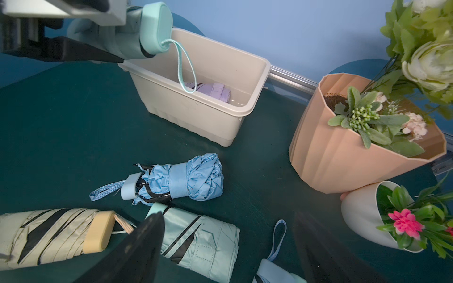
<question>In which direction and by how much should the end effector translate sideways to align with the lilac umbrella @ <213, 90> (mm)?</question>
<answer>42 left</answer>
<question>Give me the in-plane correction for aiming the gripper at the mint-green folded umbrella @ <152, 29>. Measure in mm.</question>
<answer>89 left; 108 up</answer>
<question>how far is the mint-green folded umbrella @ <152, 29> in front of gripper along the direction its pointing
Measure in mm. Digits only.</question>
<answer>154</answer>
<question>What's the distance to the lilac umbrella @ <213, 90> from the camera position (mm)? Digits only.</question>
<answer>472</answer>
